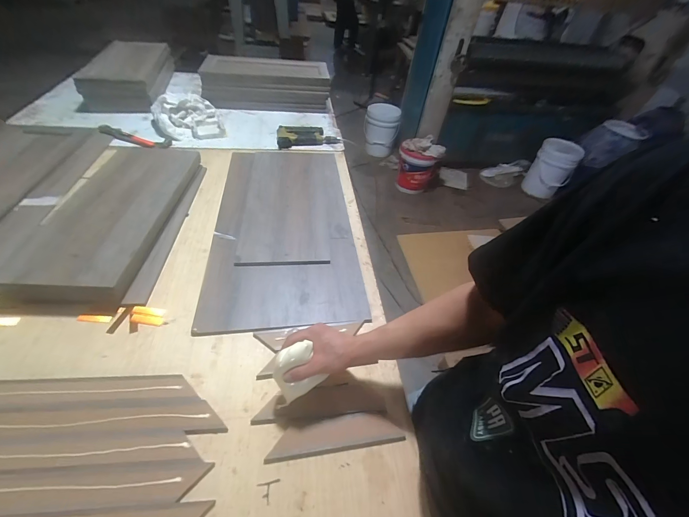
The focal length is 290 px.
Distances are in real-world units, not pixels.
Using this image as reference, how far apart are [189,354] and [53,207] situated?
2.300 ft

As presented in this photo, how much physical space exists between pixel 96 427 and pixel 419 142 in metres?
2.620

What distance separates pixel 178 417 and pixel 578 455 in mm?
534

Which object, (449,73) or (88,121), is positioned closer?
(88,121)

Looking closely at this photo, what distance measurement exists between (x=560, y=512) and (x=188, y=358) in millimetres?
570

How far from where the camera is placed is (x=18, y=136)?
3.285 ft

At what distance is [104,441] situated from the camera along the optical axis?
0.455 meters

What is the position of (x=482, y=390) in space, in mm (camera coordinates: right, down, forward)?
(152, 145, 322)

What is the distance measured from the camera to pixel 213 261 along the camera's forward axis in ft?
2.332

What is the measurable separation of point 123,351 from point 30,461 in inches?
7.08

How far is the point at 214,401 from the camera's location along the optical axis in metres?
0.505

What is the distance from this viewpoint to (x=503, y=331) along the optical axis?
0.972 ft

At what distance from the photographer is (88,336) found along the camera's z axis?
576 mm

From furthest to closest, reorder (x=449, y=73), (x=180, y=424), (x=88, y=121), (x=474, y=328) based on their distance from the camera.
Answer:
(x=449, y=73), (x=88, y=121), (x=180, y=424), (x=474, y=328)

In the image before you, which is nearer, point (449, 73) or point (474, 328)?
point (474, 328)

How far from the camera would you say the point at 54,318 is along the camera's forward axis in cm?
60.0

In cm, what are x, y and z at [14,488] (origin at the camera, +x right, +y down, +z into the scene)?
(-46.2, 32.2, 40.9)

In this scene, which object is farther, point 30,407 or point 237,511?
point 30,407

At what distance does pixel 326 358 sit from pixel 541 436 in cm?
29.8

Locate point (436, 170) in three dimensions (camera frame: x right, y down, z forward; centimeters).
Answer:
(85.9, -81.9, 274.0)

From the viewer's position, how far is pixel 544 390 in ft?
0.777

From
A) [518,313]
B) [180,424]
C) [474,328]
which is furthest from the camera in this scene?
[180,424]

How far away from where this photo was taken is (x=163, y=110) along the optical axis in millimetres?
1154
